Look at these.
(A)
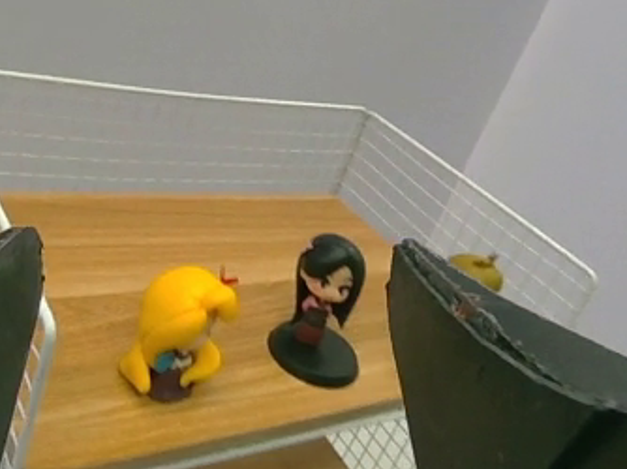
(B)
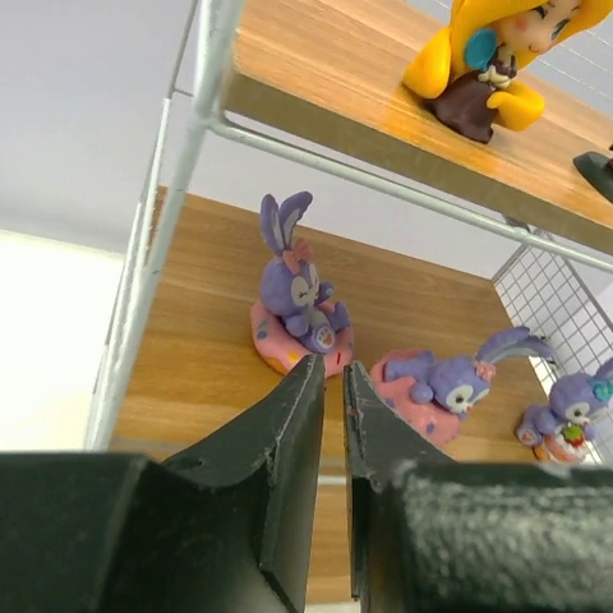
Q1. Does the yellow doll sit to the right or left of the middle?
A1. Right

